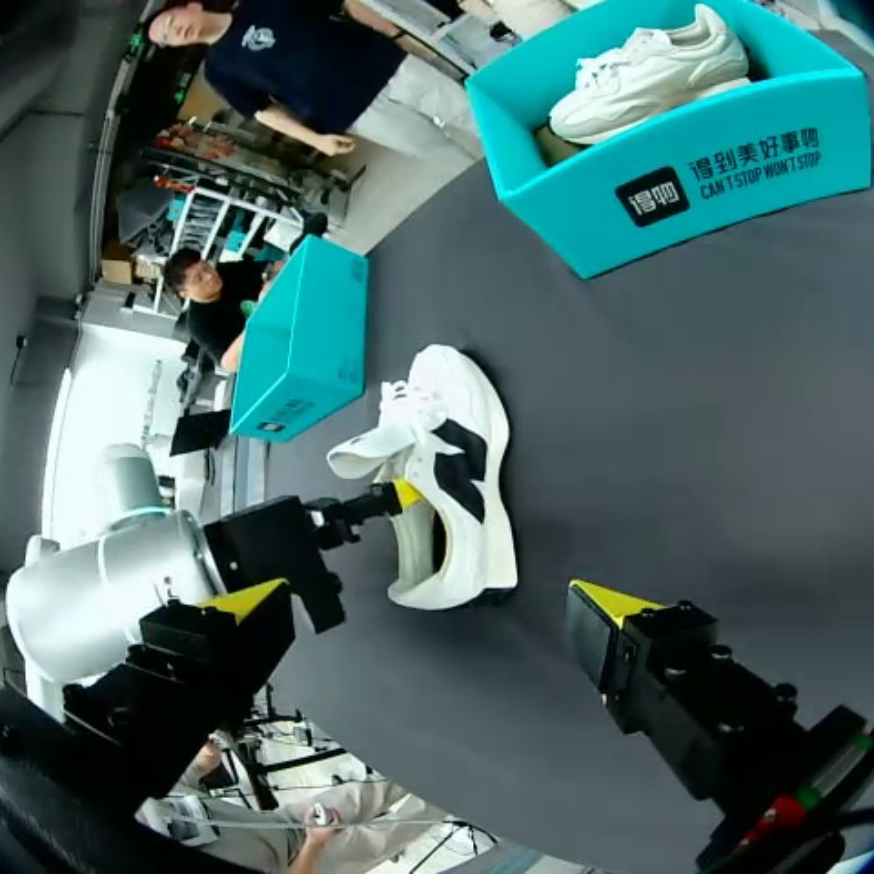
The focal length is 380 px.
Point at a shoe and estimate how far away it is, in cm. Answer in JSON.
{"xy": [441, 432], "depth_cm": 37.2}
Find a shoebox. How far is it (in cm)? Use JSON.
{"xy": [303, 359], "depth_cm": 55.6}
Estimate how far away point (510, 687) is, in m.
0.340
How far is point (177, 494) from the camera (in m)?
1.803
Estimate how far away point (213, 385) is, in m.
3.518
